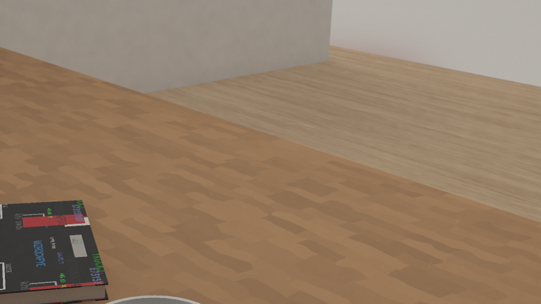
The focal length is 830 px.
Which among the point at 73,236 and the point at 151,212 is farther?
the point at 151,212

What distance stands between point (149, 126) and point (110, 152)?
117 millimetres

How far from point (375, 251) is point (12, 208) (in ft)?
0.946

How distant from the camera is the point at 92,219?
0.674m

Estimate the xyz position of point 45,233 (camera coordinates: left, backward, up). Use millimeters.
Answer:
(166, -610, -60)

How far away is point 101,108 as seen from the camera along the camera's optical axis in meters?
1.054

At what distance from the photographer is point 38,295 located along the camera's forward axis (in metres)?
0.523

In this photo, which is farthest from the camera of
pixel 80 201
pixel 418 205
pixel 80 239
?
pixel 418 205

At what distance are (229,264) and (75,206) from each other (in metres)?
0.149

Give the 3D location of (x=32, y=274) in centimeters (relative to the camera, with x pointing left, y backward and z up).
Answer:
(15.6, -54.1, -8.0)

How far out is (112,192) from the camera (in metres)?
0.741

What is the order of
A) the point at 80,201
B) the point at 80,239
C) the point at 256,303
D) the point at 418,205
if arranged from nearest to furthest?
the point at 256,303, the point at 80,239, the point at 80,201, the point at 418,205

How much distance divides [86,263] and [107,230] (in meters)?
0.093

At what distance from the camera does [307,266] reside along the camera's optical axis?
23.83 inches

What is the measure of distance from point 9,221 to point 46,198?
8.9 centimetres

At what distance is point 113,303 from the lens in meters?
0.487

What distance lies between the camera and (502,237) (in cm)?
68.1

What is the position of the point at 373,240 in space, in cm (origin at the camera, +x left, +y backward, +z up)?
(-8.2, -66.0, -7.1)

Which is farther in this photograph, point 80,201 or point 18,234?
point 80,201

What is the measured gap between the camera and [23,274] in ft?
1.771

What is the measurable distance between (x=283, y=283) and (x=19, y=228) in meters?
0.203

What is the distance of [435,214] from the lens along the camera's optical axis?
72.9 centimetres

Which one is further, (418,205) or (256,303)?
(418,205)
